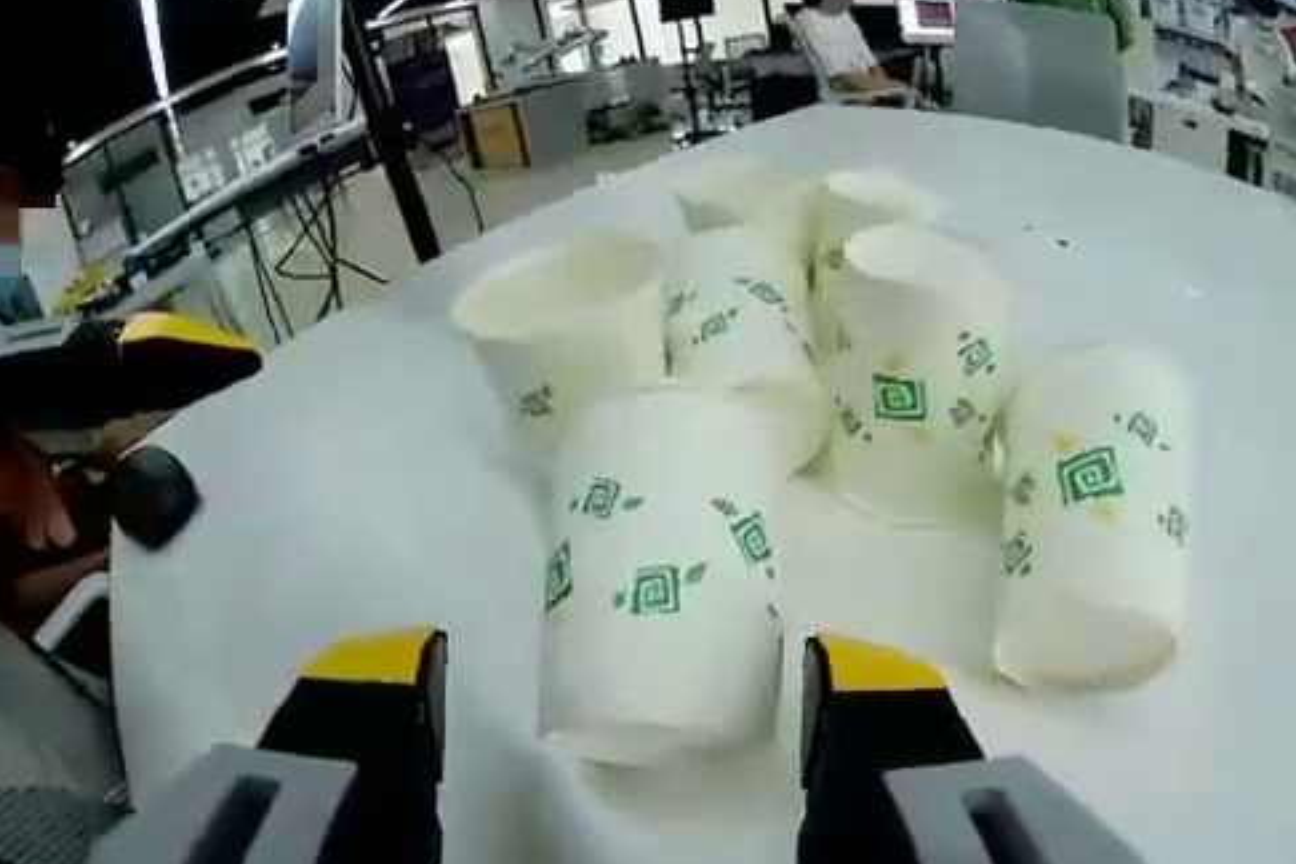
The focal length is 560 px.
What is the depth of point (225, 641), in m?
0.17
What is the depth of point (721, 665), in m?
0.10
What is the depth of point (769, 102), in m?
3.80
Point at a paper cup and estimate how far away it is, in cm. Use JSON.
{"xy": [596, 348], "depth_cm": 16.1}
